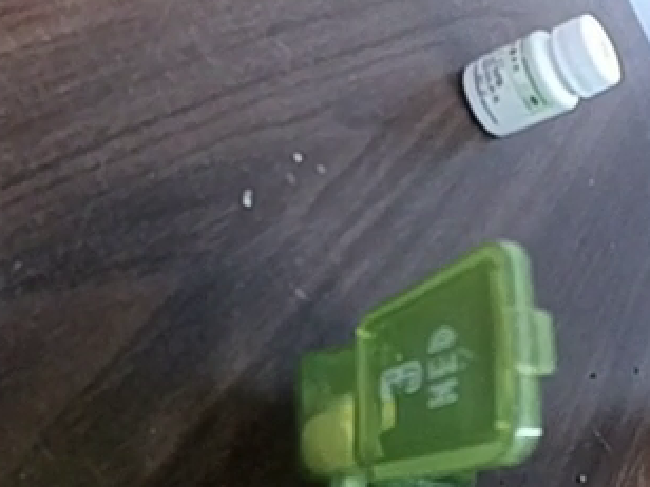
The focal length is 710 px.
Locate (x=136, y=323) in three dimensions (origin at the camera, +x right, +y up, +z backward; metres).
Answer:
(-0.035, -0.015, -0.130)

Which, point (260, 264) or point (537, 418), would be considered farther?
point (260, 264)

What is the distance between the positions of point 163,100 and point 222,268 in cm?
3.9

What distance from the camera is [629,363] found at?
291 millimetres

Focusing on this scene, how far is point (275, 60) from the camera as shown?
179 mm

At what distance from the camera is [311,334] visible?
0.16 m

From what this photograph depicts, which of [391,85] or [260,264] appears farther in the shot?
[391,85]

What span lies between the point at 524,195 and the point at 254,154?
130 mm

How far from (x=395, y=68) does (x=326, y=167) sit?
0.06 meters

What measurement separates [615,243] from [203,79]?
0.23 meters

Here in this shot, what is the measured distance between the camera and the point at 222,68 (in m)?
0.17

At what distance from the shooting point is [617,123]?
36.8cm

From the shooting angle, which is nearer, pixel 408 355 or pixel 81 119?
pixel 408 355

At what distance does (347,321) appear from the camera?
171 mm

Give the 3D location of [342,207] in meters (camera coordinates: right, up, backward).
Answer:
(0.005, 0.009, -0.181)

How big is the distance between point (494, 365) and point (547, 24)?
0.29 m

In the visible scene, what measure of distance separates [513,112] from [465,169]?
0.094 feet

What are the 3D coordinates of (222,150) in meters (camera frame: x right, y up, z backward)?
(-0.023, 0.021, -0.158)

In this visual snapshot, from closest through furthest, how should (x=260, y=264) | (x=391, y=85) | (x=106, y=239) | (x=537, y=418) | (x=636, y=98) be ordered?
(x=537, y=418) < (x=106, y=239) < (x=260, y=264) < (x=391, y=85) < (x=636, y=98)

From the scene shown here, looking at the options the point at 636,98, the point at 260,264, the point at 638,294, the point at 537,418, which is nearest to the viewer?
the point at 537,418

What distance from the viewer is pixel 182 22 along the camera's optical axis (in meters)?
0.16

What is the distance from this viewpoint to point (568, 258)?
0.886ft

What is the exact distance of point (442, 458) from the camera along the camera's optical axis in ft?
0.28
